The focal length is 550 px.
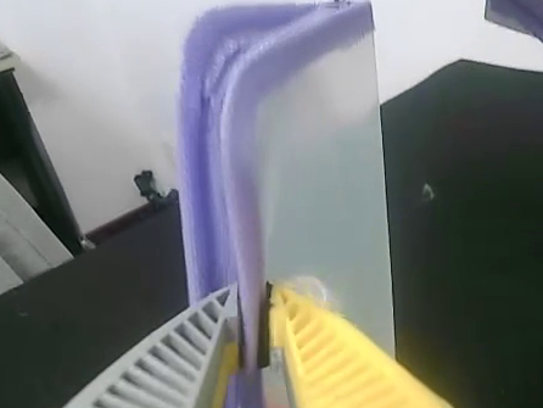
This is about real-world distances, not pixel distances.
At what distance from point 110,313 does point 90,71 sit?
1.29 m

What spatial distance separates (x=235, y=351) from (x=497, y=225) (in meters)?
0.29

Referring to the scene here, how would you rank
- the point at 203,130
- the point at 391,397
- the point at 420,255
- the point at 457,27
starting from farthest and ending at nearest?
the point at 457,27 → the point at 420,255 → the point at 203,130 → the point at 391,397

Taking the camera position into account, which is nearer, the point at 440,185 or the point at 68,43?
the point at 440,185

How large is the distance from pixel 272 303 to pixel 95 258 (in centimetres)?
31.6

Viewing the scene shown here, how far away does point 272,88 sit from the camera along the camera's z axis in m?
0.13

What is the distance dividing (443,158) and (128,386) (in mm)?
385

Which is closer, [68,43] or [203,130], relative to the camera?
[203,130]

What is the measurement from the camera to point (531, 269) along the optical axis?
32.1 centimetres

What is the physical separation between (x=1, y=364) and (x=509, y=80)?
482 millimetres

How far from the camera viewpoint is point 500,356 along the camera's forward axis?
0.28 meters

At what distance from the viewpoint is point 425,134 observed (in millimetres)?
470

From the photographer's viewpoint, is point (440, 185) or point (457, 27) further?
point (457, 27)

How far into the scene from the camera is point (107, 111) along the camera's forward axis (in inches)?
62.20

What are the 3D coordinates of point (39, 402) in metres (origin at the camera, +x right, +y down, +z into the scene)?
(-0.127, 0.109, 0.313)

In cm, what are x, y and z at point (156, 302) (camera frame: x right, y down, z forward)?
(-7.4, 6.3, 36.0)

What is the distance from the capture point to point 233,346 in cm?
11.6

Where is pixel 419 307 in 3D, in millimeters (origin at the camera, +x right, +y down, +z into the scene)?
(85, 60, 315)

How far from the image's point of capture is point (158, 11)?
1.28 metres

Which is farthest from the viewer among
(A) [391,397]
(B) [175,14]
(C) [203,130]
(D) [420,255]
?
(B) [175,14]

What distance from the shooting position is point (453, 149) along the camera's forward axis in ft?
1.45

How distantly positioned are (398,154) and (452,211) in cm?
8.9

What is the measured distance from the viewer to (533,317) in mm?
293
